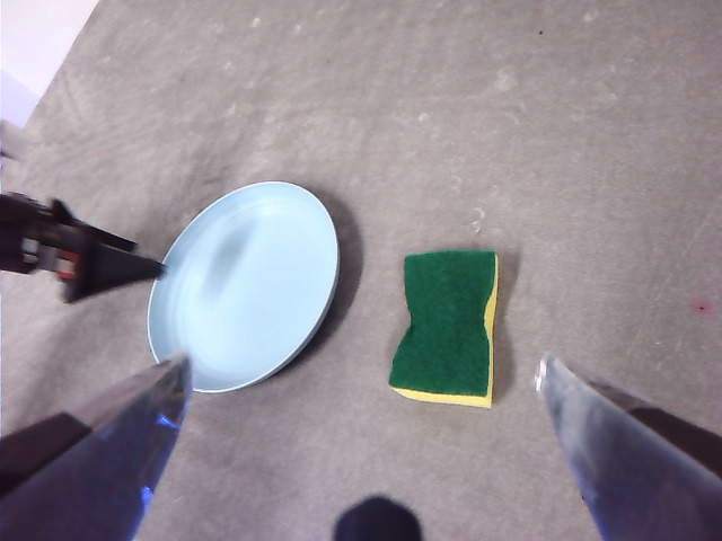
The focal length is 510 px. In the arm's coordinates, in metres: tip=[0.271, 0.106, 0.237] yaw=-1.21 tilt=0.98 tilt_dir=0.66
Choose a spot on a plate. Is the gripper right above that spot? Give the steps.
Plate: at (241, 298)
Going straight down, the gripper lands at: (510, 490)
Gap right in the picture ≈ -0.218 m
Gap up in the picture ≈ 0.171 m
Picture right, in the arm's axes = (cos(yaw), sin(yaw)) = (cos(-1.21), sin(-1.21)) = (0.353, -0.936)
Picture up, in the arm's axes = (-sin(yaw), cos(yaw)) = (0.936, 0.353)
Move = gap right · picture right + gap up · picture up = -0.218 · (0.353, -0.936) + 0.171 · (0.936, 0.353) = (0.083, 0.264) m
Goal = tip + move = (0.271, 0.106) + (0.083, 0.264) = (0.354, 0.370) m
Distance to move = √(0.083² + 0.264²) = 0.277 m
Lined up (within 0.02 m)? 0.277 ≥ 0.02, so no
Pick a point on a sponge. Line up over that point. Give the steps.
Sponge: at (445, 354)
Going straight down, the gripper lands at: (510, 490)
Gap right in the picture ≈ -0.025 m
Gap up in the picture ≈ 0.078 m
Picture right, in the arm's axes = (cos(yaw), sin(yaw)) = (cos(-1.21), sin(-1.21)) = (0.353, -0.936)
Picture up, in the arm's axes = (-sin(yaw), cos(yaw)) = (0.936, 0.353)
Move = gap right · picture right + gap up · picture up = -0.025 · (0.353, -0.936) + 0.078 · (0.936, 0.353) = (0.064, 0.051) m
Goal = tip + move = (0.271, 0.106) + (0.064, 0.051) = (0.335, 0.157) m
Distance to move = √(0.064² + 0.051²) = 0.082 m
Lined up already (within 0.02 m)? 0.082 ≥ 0.02, so no
